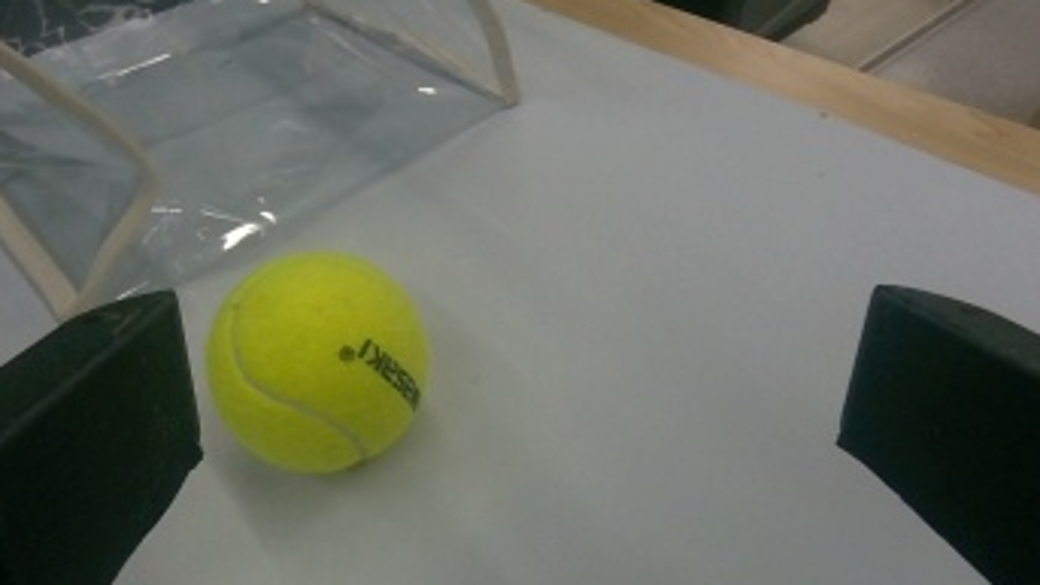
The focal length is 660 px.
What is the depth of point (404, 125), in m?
0.347
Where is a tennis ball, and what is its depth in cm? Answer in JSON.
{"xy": [319, 344], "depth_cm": 17.2}
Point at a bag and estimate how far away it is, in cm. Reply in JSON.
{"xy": [150, 104], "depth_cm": 37.8}
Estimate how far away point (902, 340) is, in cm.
8.1
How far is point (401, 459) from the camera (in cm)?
21.5
